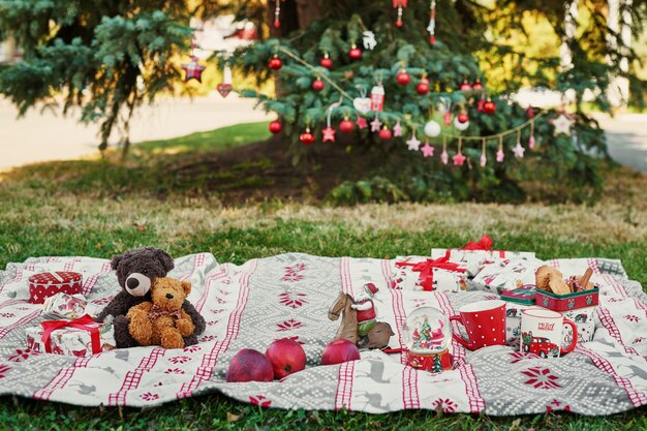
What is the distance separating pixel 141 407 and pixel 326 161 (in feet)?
20.6

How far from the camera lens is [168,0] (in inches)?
315

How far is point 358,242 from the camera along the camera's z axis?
584cm

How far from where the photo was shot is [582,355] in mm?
3355

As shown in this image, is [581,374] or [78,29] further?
[78,29]

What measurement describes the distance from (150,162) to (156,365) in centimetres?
792

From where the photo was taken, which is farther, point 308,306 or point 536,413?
point 308,306

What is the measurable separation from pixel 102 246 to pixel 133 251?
2083 millimetres

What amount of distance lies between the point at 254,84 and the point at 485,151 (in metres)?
2.70

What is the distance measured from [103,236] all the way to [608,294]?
350 centimetres

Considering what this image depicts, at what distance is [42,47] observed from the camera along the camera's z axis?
273 inches

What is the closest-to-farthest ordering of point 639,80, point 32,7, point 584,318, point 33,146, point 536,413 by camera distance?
point 536,413, point 584,318, point 32,7, point 639,80, point 33,146

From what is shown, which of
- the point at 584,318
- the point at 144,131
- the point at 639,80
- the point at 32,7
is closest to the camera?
the point at 584,318

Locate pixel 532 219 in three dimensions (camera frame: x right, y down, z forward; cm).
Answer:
(179, 4, 683)

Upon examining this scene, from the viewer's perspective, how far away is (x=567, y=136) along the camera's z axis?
775 centimetres

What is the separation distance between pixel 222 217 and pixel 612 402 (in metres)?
4.14

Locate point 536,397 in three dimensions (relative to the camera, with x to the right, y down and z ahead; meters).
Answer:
(0.79, 0.67, 2.96)

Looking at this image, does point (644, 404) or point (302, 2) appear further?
point (302, 2)

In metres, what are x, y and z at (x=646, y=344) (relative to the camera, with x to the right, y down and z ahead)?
(1.47, 0.59, 3.64)

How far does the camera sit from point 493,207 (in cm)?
739

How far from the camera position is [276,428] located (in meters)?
2.79

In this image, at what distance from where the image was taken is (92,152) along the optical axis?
40.8 ft

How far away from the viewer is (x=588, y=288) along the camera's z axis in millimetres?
3680
